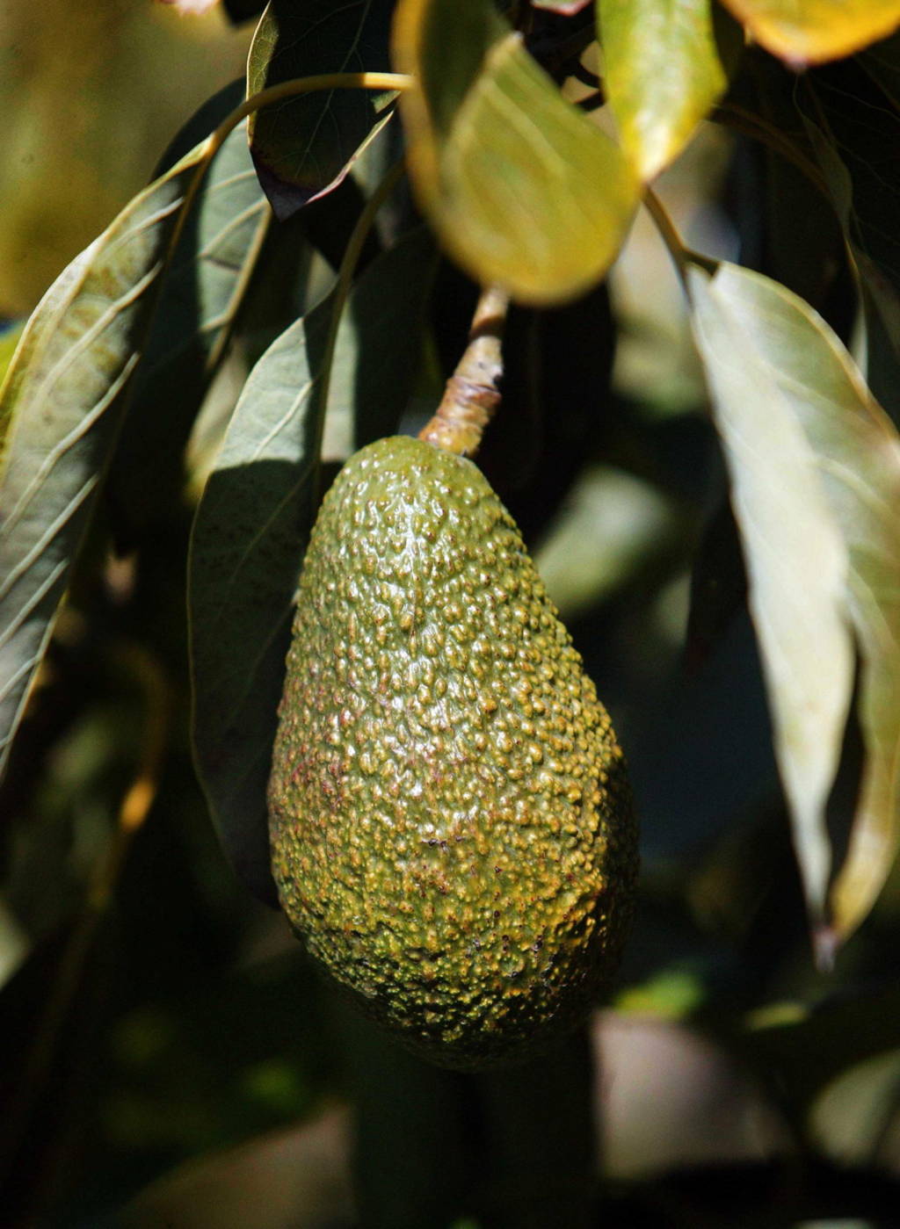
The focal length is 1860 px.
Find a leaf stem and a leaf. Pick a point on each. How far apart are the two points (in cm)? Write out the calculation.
Leaf stem: at (270, 100), depth ≈ 30.0 cm
Leaf: at (277, 531), depth ≈ 33.2 cm
Offset in the image plane ≈ 6.8 cm
Depth offset = 33.2 − 30.0 = 3.2 cm
Total distance = √(offset in the image plane² + depth offset²) = √(6.8² + 3.2²) = 7.5 cm
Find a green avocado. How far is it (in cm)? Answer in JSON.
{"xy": [446, 770], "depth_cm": 28.8}
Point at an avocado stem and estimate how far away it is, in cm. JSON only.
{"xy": [472, 381], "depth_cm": 32.0}
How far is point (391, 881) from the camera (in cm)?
28.5
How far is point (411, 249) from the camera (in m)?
0.355
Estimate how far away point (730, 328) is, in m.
0.281
